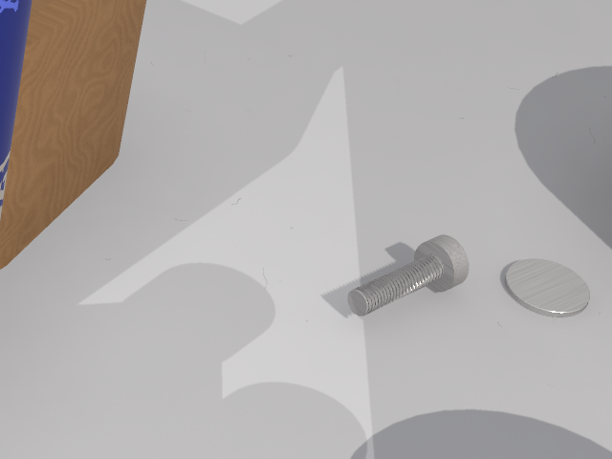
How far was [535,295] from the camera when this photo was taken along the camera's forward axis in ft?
1.991

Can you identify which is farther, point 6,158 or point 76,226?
point 76,226

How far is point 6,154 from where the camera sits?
498 mm

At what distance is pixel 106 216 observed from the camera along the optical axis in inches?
23.60

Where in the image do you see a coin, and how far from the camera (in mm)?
(547, 288), 611 mm

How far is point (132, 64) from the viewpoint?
60.3 centimetres

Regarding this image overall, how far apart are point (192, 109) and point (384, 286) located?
0.107 meters

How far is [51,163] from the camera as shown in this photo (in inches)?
22.56

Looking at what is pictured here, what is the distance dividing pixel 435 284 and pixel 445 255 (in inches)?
0.42

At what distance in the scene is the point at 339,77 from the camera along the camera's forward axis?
2.254 ft

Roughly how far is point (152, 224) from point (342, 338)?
0.067 m

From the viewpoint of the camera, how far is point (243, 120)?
2.147 ft

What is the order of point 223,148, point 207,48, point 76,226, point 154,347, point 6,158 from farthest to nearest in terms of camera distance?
point 207,48, point 223,148, point 76,226, point 154,347, point 6,158

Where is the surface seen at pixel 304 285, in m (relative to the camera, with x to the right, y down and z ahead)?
(0.000, 0.016, 0.592)

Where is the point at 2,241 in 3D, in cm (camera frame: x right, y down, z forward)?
(-8.1, 0.3, 56.3)

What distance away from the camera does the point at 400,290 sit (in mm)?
584

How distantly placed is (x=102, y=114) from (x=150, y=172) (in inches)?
1.28

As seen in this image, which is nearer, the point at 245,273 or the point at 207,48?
the point at 245,273
